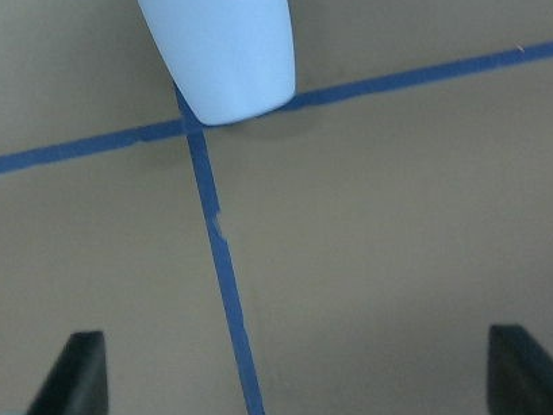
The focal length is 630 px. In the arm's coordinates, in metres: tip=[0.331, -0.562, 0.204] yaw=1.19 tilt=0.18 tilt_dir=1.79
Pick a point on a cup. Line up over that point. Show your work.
Cup: pixel (211, 0)
Going straight down, the gripper lands at: (219, 215)
Gap right in the image ≈ -0.008 m
Gap up in the image ≈ 0.111 m
Image right, in the arm's axes = (cos(yaw), sin(yaw)) = (cos(1.19), sin(1.19)) = (0.372, 0.928)
Image up, in the arm's axes = (-sin(yaw), cos(yaw)) = (-0.928, 0.372)
Move = gap right × image right + gap up × image up = -0.008 × (0.372, 0.928) + 0.111 × (-0.928, 0.372) = (-0.106, 0.034) m
Target = tip + move = (0.331, -0.562) + (-0.106, 0.034) = (0.225, -0.528) m
Length of the move = √((-0.106)² + 0.034²) = 0.111 m
Lined up already (within 0.02 m)? 0.111 ≥ 0.02, so no
